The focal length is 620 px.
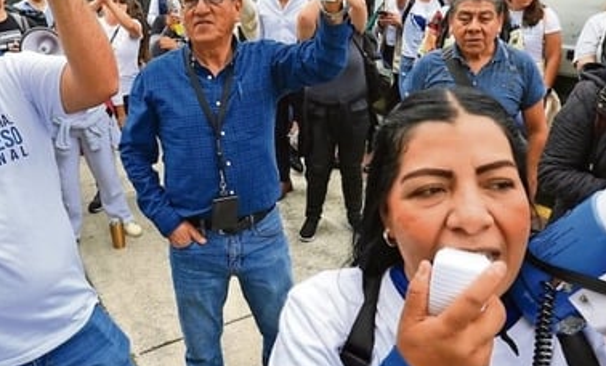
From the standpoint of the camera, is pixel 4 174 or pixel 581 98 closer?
pixel 4 174

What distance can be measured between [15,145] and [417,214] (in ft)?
4.35

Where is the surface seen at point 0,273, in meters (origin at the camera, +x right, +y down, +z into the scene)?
(-0.85, 0.26, 1.76)

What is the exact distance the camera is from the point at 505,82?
9.99ft

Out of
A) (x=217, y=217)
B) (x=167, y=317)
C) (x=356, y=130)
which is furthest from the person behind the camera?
(x=356, y=130)

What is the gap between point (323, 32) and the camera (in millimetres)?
2287

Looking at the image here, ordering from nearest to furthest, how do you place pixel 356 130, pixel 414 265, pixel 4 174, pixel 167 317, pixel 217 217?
pixel 414 265, pixel 4 174, pixel 217 217, pixel 167 317, pixel 356 130

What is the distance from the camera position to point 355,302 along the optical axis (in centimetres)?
113

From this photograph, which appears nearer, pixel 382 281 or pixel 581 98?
pixel 382 281

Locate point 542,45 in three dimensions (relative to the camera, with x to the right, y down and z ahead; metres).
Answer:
(2.06, -1.17, 5.28)

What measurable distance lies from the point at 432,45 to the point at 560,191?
6.83ft

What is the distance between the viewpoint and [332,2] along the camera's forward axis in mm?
2247

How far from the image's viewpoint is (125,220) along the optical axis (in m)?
4.78

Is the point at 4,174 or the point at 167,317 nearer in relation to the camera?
the point at 4,174

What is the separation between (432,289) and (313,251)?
3783 mm

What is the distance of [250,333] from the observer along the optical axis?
353 cm

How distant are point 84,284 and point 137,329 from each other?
1.80 meters

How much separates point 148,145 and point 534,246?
1875 mm

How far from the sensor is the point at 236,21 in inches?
101

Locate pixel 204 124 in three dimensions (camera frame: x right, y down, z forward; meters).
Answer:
(-0.38, -0.23, 2.42)

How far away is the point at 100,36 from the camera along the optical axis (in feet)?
5.69

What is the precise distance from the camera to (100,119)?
4.65 meters

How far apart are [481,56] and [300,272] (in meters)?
1.90
